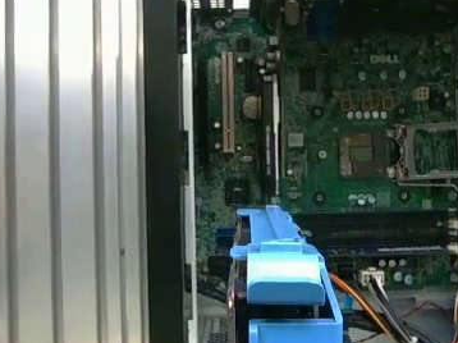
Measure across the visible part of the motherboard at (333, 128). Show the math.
Actual size ≈ 20.7 cm
Opposite edges: (331, 29), (336, 269)
Size in pixels = √((336 - 331)² + (269 - 29)²) = 240 px
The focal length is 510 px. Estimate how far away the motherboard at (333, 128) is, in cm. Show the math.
Distance = focal length · actual size / size in pixels = 510 · 20.7 / 240 = 44.0 cm
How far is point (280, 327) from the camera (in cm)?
11.5
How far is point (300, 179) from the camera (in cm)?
44.2
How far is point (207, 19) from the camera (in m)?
0.444
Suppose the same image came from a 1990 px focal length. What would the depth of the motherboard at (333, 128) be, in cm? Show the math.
Distance = focal length · actual size / size in pixels = 1990 · 20.7 / 240 = 171.6 cm
